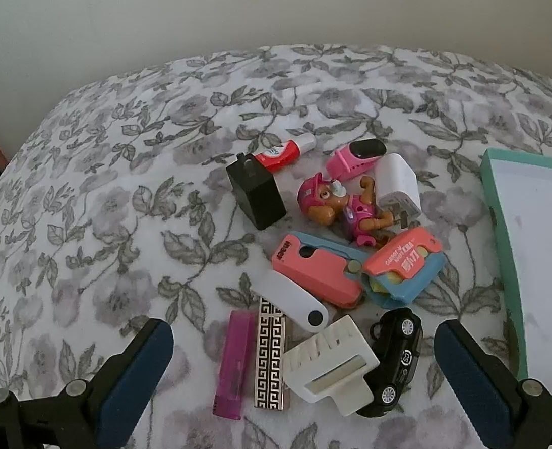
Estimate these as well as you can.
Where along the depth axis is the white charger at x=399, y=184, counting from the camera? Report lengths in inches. ~9.0 inches.
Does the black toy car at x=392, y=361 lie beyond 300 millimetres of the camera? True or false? False.
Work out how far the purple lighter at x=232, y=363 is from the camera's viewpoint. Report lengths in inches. ~8.1 inches.
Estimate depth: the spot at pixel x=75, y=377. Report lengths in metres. ~0.223 metres.
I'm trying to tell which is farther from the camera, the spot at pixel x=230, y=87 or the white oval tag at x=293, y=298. The spot at pixel x=230, y=87.
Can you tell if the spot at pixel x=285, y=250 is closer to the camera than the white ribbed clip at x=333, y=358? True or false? False.
